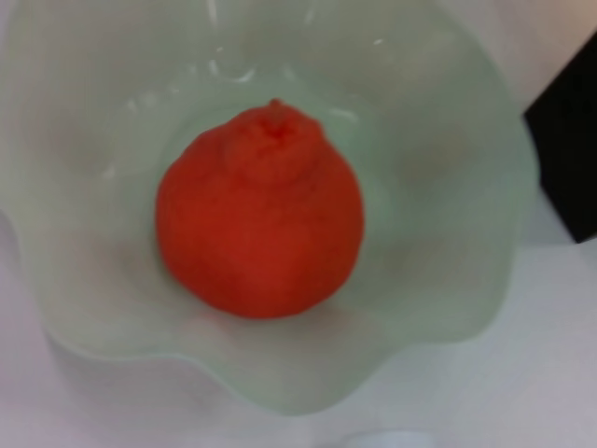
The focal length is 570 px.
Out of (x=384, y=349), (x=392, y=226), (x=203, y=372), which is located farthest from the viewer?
(x=392, y=226)

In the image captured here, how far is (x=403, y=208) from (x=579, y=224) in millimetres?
86

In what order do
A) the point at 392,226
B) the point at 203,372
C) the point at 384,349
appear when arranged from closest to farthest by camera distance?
1. the point at 384,349
2. the point at 203,372
3. the point at 392,226

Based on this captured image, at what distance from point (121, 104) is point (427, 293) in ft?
0.521

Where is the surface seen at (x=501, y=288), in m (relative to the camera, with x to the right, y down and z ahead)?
(0.077, 0.023, 0.210)

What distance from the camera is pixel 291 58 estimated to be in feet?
0.934

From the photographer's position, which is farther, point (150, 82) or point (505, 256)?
point (150, 82)

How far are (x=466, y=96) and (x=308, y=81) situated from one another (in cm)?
8.0

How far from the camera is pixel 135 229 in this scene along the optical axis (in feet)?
0.796

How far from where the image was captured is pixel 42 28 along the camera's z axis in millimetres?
225

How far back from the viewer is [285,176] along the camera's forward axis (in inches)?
7.82

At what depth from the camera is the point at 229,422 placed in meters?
0.219

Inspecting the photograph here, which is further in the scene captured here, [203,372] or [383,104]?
[383,104]

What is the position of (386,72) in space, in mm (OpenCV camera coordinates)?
(45, -74, 275)

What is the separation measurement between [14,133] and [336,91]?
150 millimetres

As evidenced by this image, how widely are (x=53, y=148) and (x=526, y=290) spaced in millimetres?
217

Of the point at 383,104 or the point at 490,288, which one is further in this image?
the point at 383,104

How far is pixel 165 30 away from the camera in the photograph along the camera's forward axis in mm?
261

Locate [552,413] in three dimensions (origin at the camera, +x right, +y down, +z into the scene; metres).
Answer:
(0.111, 0.080, 0.245)

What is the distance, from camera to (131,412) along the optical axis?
0.215 meters

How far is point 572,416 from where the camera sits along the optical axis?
24.6cm

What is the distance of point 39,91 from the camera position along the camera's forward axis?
0.738 ft

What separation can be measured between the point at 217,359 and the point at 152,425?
0.049 metres
